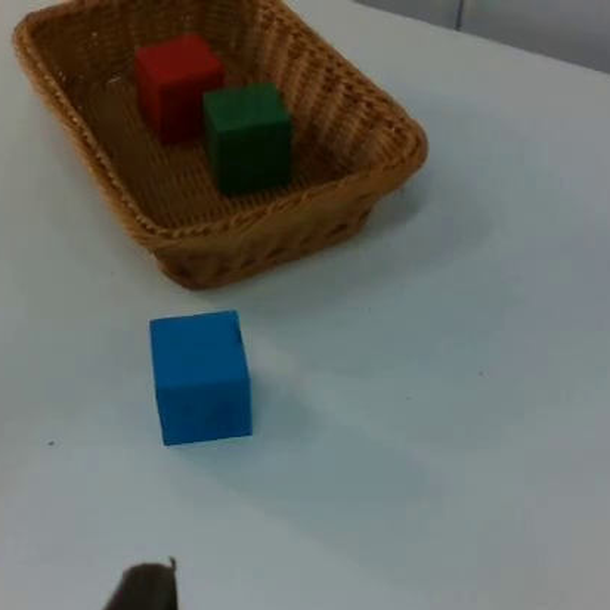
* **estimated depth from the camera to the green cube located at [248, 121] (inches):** 23
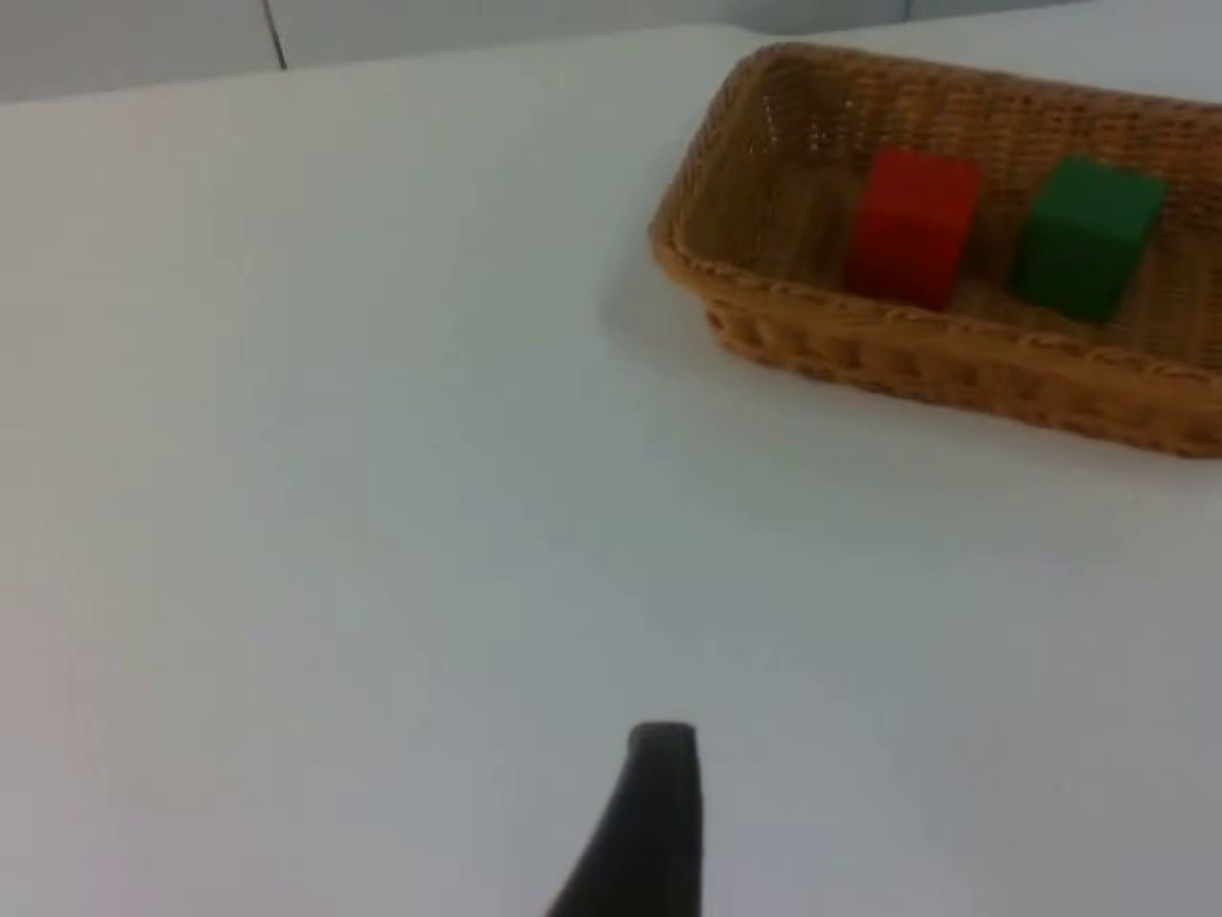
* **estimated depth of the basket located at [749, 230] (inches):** 23
